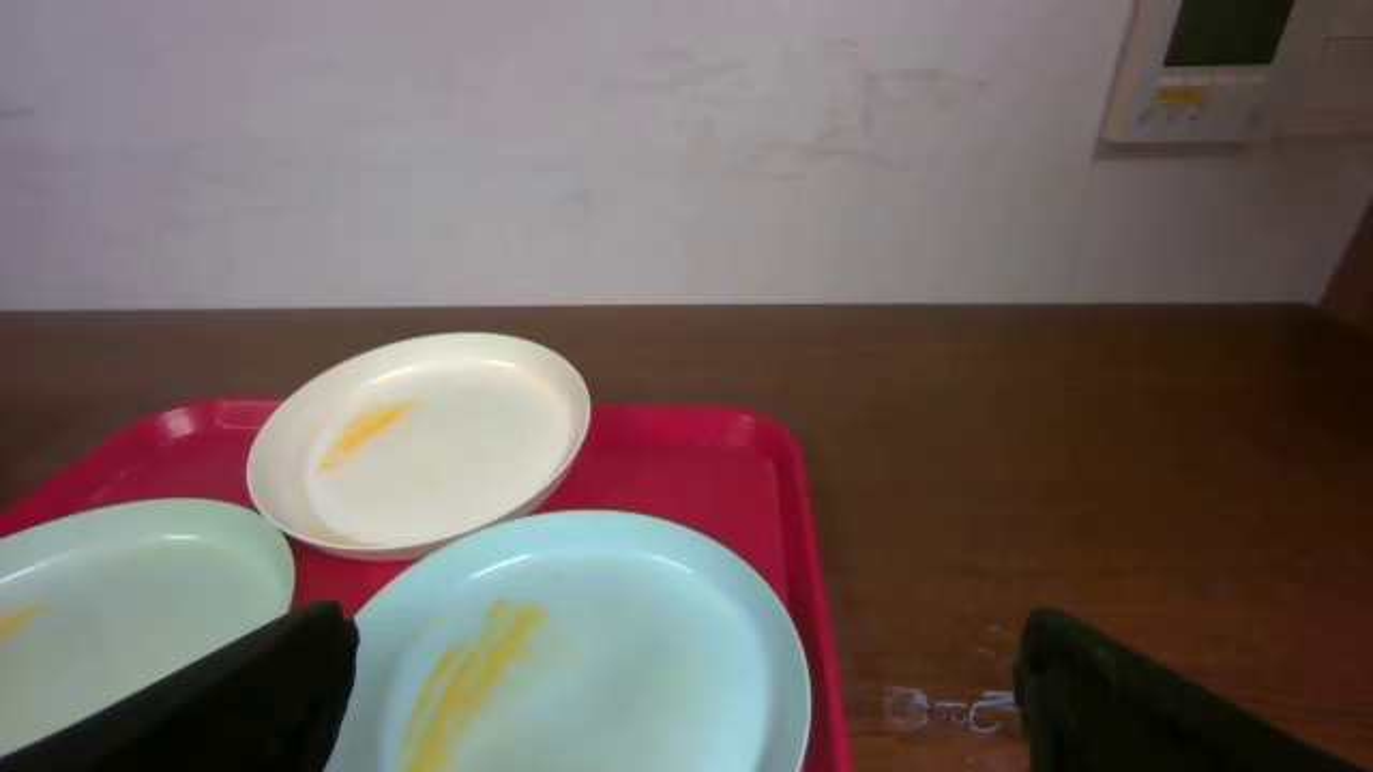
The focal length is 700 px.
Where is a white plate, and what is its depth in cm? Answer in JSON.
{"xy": [419, 440], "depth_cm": 41.1}
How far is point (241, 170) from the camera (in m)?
0.57
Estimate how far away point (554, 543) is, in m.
0.33
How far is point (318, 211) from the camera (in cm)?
58.7
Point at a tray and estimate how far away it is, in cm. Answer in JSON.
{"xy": [719, 483], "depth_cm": 39.4}
